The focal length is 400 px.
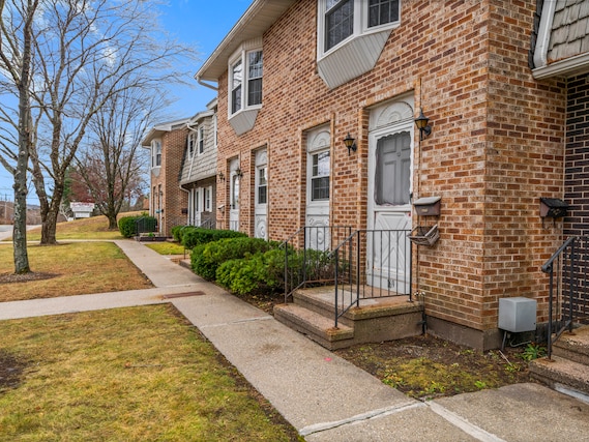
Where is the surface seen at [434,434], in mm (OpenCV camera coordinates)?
(882, 1345, 2487)

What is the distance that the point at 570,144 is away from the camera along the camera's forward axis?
167 inches

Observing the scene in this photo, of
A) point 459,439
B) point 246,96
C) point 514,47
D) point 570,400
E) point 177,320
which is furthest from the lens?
point 246,96

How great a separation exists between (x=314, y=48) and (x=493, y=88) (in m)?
3.92

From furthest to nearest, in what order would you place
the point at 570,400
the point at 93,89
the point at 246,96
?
1. the point at 93,89
2. the point at 246,96
3. the point at 570,400

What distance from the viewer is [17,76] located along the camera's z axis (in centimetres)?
967

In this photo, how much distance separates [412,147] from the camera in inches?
193

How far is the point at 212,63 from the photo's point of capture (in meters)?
11.4

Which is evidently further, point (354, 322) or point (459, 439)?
point (354, 322)

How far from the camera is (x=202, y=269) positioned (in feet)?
25.7

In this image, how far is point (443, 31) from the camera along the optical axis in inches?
173

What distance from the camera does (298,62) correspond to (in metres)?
7.63

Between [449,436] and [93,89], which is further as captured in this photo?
[93,89]

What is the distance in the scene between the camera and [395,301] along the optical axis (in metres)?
4.69

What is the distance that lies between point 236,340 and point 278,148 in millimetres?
4954

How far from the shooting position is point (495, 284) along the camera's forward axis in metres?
3.97

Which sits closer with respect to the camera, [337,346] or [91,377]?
[91,377]

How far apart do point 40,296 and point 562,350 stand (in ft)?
24.8

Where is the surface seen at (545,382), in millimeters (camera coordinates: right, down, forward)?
(2076, 1338, 3244)

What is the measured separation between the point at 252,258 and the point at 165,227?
1473 centimetres

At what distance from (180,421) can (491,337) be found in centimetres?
304

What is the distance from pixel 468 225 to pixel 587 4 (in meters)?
2.29

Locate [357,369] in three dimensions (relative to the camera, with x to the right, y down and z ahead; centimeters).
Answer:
(58, 136, 363)
